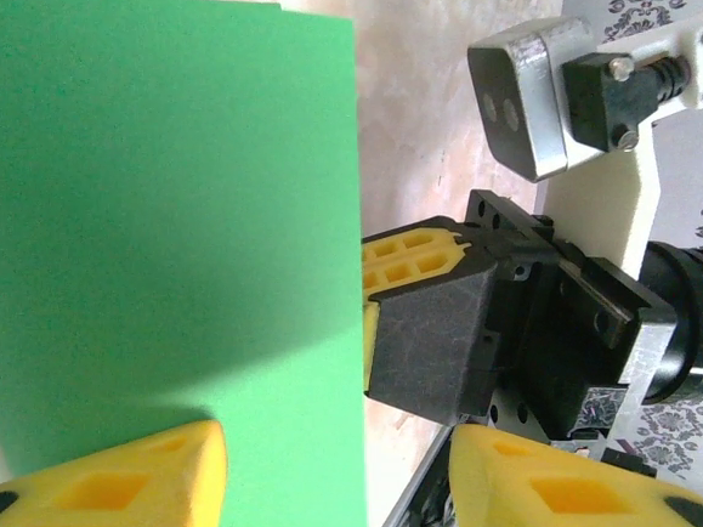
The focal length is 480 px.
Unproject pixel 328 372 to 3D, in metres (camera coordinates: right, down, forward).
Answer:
(-0.005, 0.024, 0.107)

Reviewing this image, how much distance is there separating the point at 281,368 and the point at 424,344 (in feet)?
0.204

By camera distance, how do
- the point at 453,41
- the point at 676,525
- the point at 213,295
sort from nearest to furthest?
the point at 676,525
the point at 213,295
the point at 453,41

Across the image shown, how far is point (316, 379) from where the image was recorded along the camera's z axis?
105 millimetres

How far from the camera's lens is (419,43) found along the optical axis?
224mm

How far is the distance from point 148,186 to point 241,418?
49mm

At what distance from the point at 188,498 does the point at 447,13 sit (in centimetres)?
25.0

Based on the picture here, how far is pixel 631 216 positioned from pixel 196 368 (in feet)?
0.415

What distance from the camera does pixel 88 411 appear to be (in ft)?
0.253

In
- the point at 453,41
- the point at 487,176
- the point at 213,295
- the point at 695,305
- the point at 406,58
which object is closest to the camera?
the point at 213,295

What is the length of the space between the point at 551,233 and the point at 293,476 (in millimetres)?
122

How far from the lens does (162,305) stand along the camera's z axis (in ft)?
0.266

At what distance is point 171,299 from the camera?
82 mm

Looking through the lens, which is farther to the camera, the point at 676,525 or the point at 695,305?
the point at 695,305

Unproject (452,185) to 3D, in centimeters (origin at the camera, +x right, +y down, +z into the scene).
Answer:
(6.3, -4.9, 30.3)

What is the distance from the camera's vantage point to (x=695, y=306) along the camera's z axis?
0.158 meters

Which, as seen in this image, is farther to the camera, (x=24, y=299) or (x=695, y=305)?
(x=695, y=305)

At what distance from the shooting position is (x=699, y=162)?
0.540 m

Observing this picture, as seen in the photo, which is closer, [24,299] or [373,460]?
[24,299]

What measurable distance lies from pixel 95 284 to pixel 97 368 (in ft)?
0.047

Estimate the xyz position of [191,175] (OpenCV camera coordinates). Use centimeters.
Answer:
(-2.7, -1.5, 8.0)

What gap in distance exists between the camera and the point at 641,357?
4.95 inches

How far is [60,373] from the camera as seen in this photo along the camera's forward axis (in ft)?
0.242
